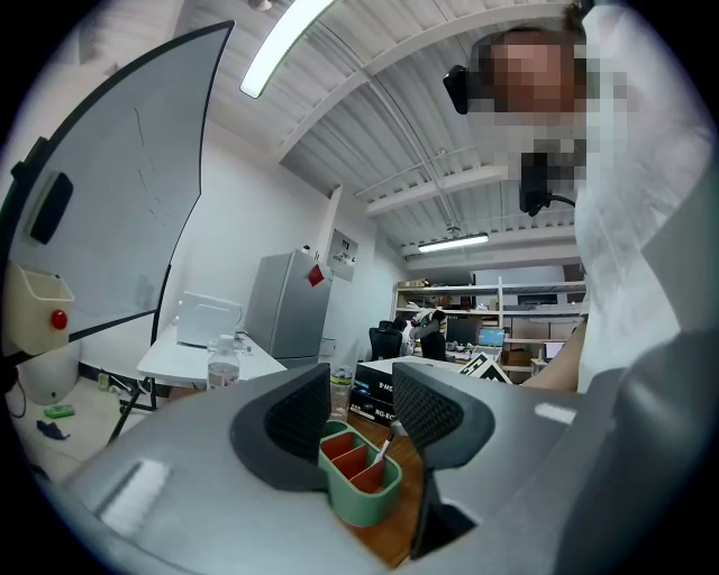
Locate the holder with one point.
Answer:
[358,503]

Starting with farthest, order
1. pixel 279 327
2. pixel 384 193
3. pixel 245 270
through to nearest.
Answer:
pixel 384 193
pixel 245 270
pixel 279 327

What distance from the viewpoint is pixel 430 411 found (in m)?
0.062

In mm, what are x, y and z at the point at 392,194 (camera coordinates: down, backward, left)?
(-1377, -2384, -490)

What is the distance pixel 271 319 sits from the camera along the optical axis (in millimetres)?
1164

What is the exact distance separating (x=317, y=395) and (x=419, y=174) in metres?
2.536

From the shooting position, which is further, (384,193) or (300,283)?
(384,193)

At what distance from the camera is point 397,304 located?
346.8cm

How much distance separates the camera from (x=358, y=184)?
2.327 meters

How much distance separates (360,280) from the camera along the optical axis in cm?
252.8

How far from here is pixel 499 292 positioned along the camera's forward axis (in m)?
2.381

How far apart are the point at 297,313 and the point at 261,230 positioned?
1030mm

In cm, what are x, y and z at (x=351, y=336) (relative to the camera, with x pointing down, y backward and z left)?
(72.6, -232.8, 13.2)

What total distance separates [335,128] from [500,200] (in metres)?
2.416

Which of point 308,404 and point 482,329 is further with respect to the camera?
point 482,329

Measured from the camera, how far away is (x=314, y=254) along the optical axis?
2.107 metres

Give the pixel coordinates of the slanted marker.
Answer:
(380,454)

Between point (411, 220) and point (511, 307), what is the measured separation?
2.597 metres

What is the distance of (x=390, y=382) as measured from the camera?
480 millimetres
